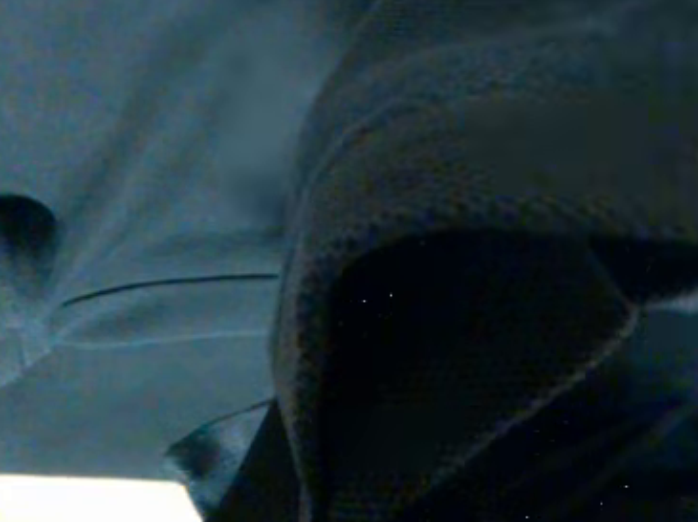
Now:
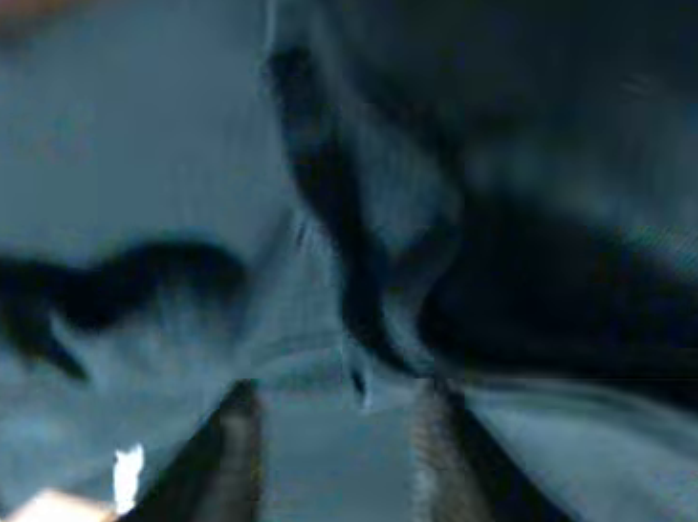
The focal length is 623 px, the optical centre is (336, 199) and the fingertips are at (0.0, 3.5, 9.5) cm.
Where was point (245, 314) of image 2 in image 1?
[56, 258]
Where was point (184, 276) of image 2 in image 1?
out of view
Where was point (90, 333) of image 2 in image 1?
out of view
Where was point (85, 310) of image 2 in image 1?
out of view
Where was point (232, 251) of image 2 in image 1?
[46, 203]
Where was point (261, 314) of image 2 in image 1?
[73, 258]
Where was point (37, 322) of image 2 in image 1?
out of view
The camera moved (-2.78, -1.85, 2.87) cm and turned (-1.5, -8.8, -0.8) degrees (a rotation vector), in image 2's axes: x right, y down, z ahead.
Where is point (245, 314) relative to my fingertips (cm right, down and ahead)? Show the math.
Same point in image 1: (56, 258)
Lens distortion: small
Without the rotation = (56, 258) rotated by (1.5, 8.8, 0.8) degrees = (164, 236)
Disparity in x = 164 − 245 = -81 px
Pixels from centre = 164 − 336 = -172 px
Depth = (focal length × move right − pixels from centre × move ahead) ÷ disparity = (623 × (-2.78) − (-172) × 2.87) ÷ (-81) = (-1731.94 − (-493.64)) ÷ (-81) = -1238.3 ÷ (-81) = 15.3 cm
Right of the camera = (x − centre x) × depth ÷ focal length = (245 − 336) × 15.3 ÷ 623 = -2.2 cm
Down from the camera = (y − centre y) × depth ÷ focal length = (314 − 199) × 15.3 ÷ 623 = 2.8 cm
Offset = (right, down, depth) − fingertips = (-2.2, 2.8, 15.3) − (0.0, 3.5, 9.5) = (-2.2, -0.7, 5.8) cm
Between the fingers? no
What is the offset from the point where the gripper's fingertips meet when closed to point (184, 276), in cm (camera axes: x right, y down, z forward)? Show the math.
Same point in image 1: out of view, so can't triangulate
Estimated depth ≈ 15.3 cm
Right of the camera = (x − centre x) × depth ÷ focal length = (184 − 336) × 15.3 ÷ 623 = -3.7 cm
Down from the camera = (y − centre y) × depth ÷ focal length = (276 − 199) × 15.3 ÷ 623 = 1.9 cm
Offset = (right, down, depth) − fingertips = (-3.7, 1.9, 15.3) − (0.0, 3.5, 9.5) = (-3.7, -1.6, 5.8) cm
Between the fingers? no
